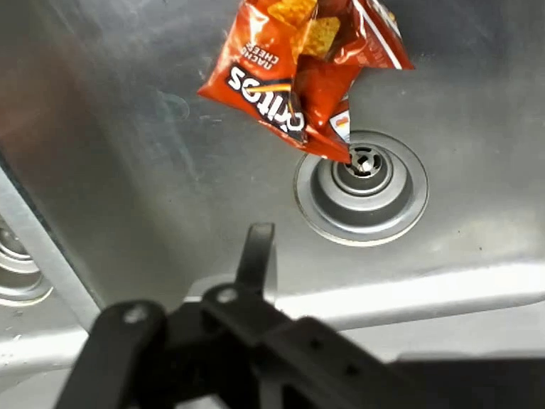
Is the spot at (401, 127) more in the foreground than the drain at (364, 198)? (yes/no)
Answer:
Yes
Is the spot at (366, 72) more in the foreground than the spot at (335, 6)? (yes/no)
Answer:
No
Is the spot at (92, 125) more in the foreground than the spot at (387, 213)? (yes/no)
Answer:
Yes
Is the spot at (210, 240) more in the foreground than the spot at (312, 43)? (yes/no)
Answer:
No
